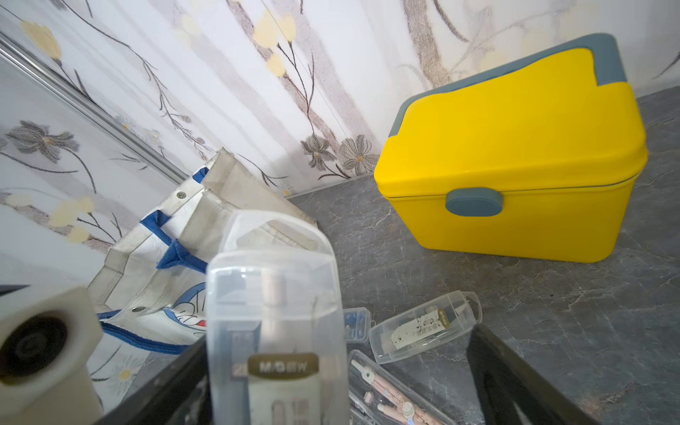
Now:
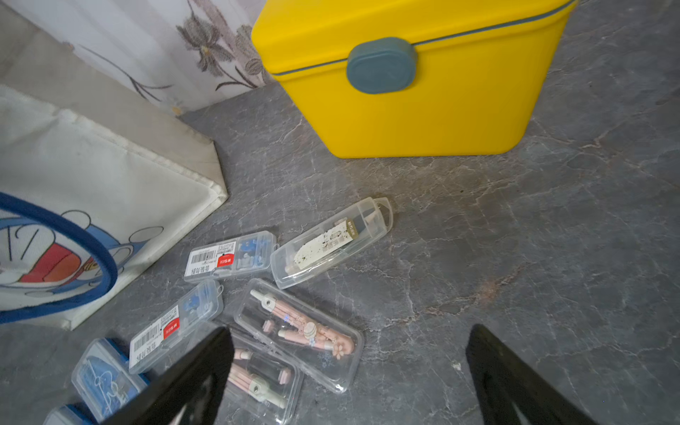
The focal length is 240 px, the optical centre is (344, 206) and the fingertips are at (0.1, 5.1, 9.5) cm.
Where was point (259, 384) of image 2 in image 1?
out of view
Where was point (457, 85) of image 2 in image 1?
[540, 215]
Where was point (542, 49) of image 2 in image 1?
[618, 200]
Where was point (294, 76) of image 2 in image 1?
[400, 199]
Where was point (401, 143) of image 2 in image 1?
[488, 246]
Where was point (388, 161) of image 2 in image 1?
[473, 256]
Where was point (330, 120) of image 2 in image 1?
[425, 226]
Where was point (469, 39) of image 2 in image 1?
[550, 191]
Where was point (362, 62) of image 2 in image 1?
[459, 201]
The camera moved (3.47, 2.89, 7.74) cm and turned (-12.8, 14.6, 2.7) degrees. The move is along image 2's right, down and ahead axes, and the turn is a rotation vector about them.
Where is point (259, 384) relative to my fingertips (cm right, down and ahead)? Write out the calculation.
Match in image 1: out of view, so can't triangulate
Depth by eye ≈ 22.1 cm
Right of the camera ≈ -7.8 cm
Down from the camera ≈ 15.4 cm
From the fingertips = (right, down, depth) − fingertips = (-7.8, 15.4, 22.1) − (0.1, 5.1, 9.5) = (-7.9, 10.3, 12.6) cm
Between the fingers? no
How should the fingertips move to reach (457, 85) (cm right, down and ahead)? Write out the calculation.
Match in image 1: (540, 215)
Lens distortion: small, but non-square pixels can throw off triangulation
Depth by eye ≈ 16.9 cm
Right of the camera ≈ 7.9 cm
Down from the camera ≈ -7.9 cm
From the fingertips = (right, down, depth) − fingertips = (7.9, -7.9, 16.9) − (0.1, 5.1, 9.5) = (7.8, -13.0, 7.4) cm
Between the fingers? no
